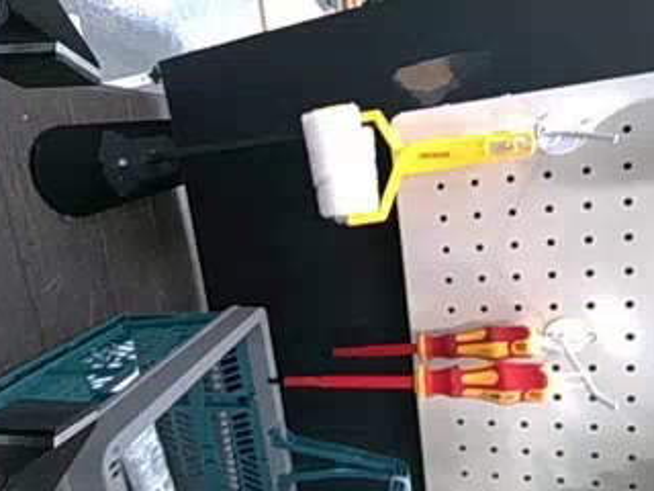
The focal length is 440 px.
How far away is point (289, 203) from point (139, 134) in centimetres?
17.8

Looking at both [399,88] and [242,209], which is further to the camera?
[242,209]

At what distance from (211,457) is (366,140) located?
1.094 ft

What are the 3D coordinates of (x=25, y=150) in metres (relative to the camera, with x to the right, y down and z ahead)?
(-0.240, -0.076, 0.340)

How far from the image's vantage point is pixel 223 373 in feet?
1.348

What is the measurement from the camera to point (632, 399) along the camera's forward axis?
1.297 feet

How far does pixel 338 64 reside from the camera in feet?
1.494

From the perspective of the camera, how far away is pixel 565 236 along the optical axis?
0.382m

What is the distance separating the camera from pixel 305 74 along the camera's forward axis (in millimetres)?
467

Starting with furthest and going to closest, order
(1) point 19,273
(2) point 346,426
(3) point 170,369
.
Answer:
(2) point 346,426 > (1) point 19,273 > (3) point 170,369

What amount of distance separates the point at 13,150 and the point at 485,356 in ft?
1.372

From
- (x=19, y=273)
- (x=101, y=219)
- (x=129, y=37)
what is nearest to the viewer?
(x=19, y=273)

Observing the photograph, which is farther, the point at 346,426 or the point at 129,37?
the point at 129,37

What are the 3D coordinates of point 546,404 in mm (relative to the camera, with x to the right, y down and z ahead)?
(203, 147, 415)

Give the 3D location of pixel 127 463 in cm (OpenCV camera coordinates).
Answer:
(-18.0, 19.6, 39.0)

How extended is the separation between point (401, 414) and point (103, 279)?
356 millimetres

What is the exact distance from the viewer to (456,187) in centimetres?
39.7

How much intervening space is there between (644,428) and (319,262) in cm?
34.0

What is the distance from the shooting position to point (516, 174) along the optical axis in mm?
383

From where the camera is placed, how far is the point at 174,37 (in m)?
1.347

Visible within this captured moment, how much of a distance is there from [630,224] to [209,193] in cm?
42.7

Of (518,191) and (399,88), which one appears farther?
(399,88)

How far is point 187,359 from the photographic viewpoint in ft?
0.977
